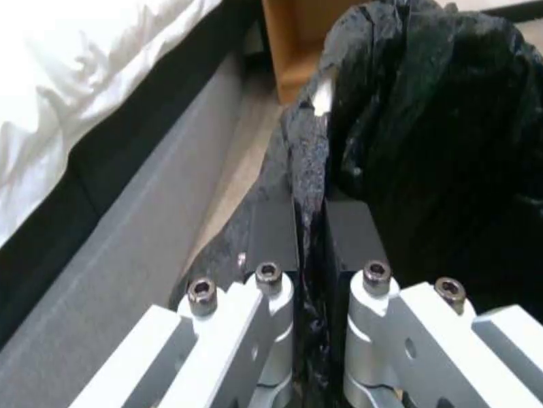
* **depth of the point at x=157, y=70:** 65cm.
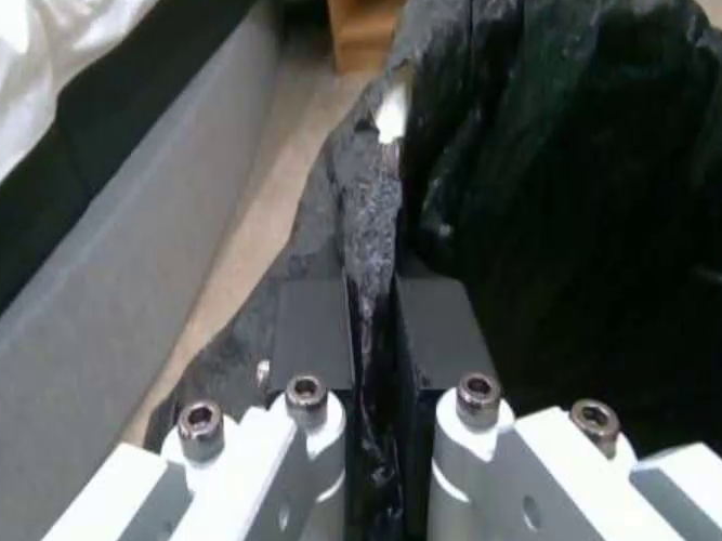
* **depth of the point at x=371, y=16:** 120cm.
